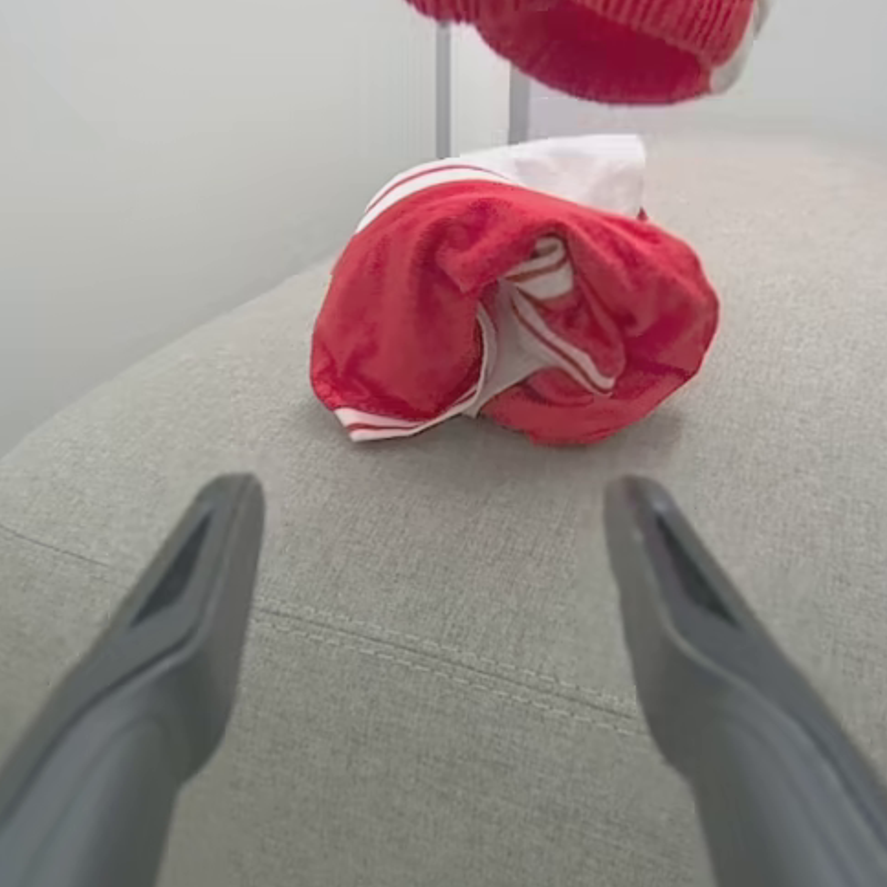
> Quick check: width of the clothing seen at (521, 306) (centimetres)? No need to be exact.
My estimate is 14 cm.
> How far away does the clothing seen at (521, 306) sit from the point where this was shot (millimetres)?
329 mm from the camera.
